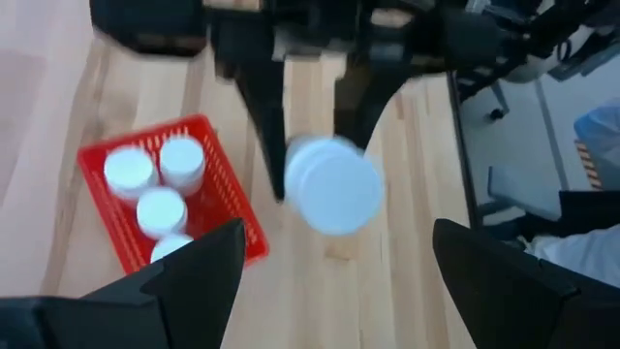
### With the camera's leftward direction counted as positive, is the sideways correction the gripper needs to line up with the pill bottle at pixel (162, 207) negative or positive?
Positive.

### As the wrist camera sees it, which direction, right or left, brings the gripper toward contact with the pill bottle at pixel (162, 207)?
Left.

